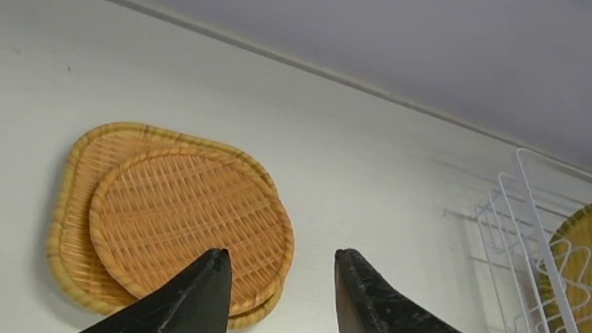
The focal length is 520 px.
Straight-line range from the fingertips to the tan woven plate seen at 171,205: 12.4 in.
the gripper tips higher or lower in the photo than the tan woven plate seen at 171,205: Lower.
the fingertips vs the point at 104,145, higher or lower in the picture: Lower.
